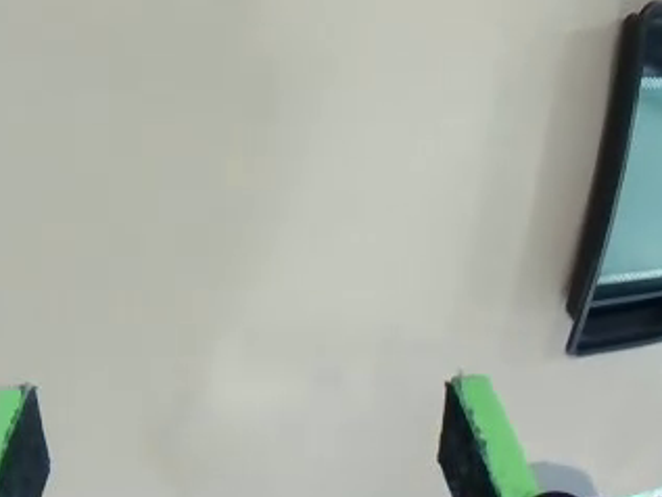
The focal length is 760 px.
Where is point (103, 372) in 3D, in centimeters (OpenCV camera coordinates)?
(-11.3, 6.4, 36.3)

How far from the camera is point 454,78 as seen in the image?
0.332 meters

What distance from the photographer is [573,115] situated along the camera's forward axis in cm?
35.8

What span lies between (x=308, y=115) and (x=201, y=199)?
6.0 centimetres

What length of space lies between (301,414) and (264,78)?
191 mm

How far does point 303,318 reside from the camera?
0.376m

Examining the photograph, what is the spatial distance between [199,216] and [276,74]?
0.241ft

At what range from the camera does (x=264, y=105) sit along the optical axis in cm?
31.5

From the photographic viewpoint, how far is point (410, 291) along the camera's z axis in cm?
38.5

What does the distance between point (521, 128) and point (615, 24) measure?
0.070 m

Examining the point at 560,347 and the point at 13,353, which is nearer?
the point at 13,353

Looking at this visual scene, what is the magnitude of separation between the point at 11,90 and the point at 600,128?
0.925ft

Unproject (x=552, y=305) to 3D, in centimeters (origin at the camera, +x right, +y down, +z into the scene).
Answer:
(12.6, 3.4, 41.6)

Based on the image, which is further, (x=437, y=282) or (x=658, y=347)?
(x=658, y=347)

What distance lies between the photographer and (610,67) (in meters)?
0.350

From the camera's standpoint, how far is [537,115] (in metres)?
0.353

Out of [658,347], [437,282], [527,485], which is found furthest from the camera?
[658,347]

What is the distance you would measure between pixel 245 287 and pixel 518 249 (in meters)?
0.144

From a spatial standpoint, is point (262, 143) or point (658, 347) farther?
point (658, 347)

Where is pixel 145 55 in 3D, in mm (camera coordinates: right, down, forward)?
(-75, -78, 292)

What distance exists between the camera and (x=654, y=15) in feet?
1.016

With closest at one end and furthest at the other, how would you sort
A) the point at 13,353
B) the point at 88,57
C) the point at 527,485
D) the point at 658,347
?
the point at 527,485
the point at 88,57
the point at 13,353
the point at 658,347

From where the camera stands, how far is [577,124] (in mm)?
360
